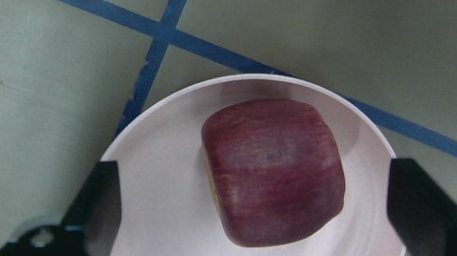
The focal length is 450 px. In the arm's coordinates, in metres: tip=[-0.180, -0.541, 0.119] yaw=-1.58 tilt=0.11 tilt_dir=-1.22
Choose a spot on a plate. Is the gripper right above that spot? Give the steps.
Plate: pixel (154, 220)
Spot straight below the gripper: (232, 120)
Offset right in the image ≈ -0.044 m
Offset up in the image ≈ -0.076 m
Image right, in the arm's axes = (cos(yaw), sin(yaw)) = (cos(-1.58), sin(-1.58)) = (-0.009, -1.000)
Image up, in the arm's axes = (-sin(yaw), cos(yaw)) = (1.000, -0.009)
Move = offset right * image right + offset up * image up = -0.044 * (-0.009, -1.000) + (-0.076) * (1.000, -0.009) = (-0.076, 0.045) m
Target = tip + move = (-0.180, -0.541) + (-0.076, 0.045) = (-0.256, -0.496) m
Distance to move = sqrt((-0.076)^2 + 0.045^2) = 0.088 m
Lined up (within 0.02 m)? 0.088 >= 0.02, so no
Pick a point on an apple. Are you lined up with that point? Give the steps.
Apple: pixel (273, 170)
Spot straight below the gripper: (232, 120)
Offset right in the image ≈ 0.017 m
Offset up in the image ≈ -0.019 m
Image right, in the arm's axes = (cos(yaw), sin(yaw)) = (cos(-1.58), sin(-1.58)) = (-0.009, -1.000)
Image up, in the arm's axes = (-sin(yaw), cos(yaw)) = (1.000, -0.009)
Move = offset right * image right + offset up * image up = 0.017 * (-0.009, -1.000) + (-0.019) * (1.000, -0.009) = (-0.019, -0.017) m
Target = tip + move = (-0.180, -0.541) + (-0.019, -0.017) = (-0.199, -0.558) m
Distance to move = sqrt((-0.019)^2 + (-0.017)^2) = 0.025 m
Lined up (within 0.02 m)? 0.025 >= 0.02, so no
